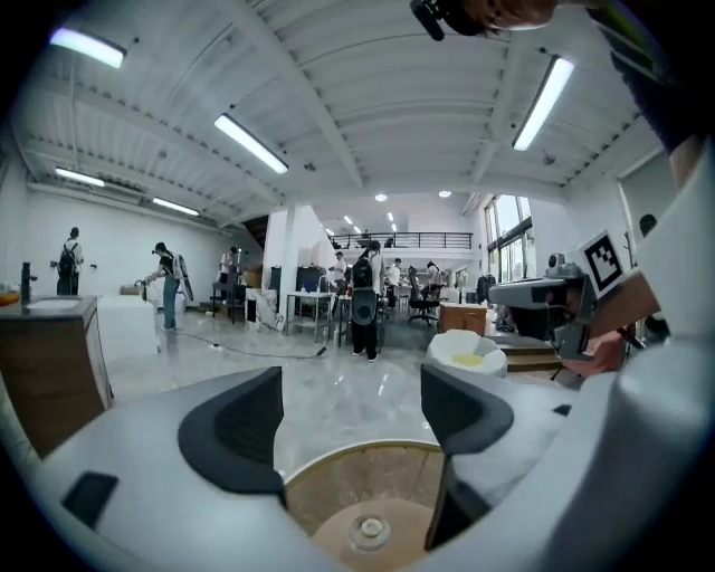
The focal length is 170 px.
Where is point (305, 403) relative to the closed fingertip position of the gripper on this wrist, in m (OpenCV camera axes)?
(-0.428, 0.908, 1.074)

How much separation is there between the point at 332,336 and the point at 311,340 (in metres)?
0.426

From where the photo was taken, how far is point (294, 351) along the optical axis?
2.291 m

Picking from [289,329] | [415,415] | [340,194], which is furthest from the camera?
[289,329]

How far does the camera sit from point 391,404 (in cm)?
123.2

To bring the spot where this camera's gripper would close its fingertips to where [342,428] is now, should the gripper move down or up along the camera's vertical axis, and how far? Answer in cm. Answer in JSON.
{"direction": "down", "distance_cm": 92.1}

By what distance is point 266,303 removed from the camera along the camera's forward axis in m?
3.176

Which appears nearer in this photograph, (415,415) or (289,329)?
(415,415)

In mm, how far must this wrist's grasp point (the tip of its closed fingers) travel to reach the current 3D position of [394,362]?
2287

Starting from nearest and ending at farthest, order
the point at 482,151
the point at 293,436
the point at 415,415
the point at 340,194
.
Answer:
the point at 293,436 → the point at 415,415 → the point at 482,151 → the point at 340,194

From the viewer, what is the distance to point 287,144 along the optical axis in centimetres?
196.6

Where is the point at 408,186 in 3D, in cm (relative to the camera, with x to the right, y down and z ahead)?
(89.8, -176.4, 266.1)

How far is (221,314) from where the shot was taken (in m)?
4.036

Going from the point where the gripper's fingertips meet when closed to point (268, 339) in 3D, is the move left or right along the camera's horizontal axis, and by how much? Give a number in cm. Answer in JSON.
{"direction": "left", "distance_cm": 154.1}

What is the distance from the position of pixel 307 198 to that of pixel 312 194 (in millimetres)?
120

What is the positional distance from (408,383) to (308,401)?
0.999 m

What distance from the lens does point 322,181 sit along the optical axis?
300.2 centimetres

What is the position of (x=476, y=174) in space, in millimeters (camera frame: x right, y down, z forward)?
(1870, -1749, 2047)

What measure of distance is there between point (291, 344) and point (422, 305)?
255.9 cm

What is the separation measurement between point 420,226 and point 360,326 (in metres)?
5.768

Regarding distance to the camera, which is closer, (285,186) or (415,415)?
(415,415)

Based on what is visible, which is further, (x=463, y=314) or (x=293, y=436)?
(x=463, y=314)

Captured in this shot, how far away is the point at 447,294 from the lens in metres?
2.911

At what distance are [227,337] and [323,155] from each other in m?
3.400

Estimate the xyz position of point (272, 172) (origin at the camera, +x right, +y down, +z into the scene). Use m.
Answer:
(-1.590, -2.122, 2.618)

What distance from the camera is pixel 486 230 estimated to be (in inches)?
242.94

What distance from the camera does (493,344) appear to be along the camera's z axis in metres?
1.745
